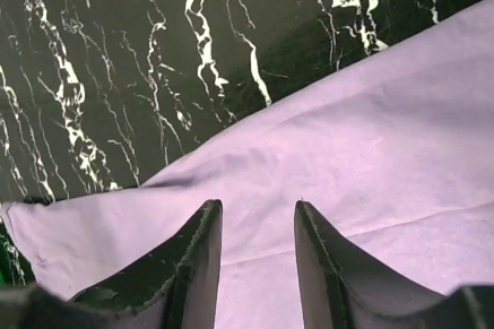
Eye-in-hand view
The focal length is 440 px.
Right now, the lavender cloth at (x=455, y=153) is 16.8 cm from the gripper tips.
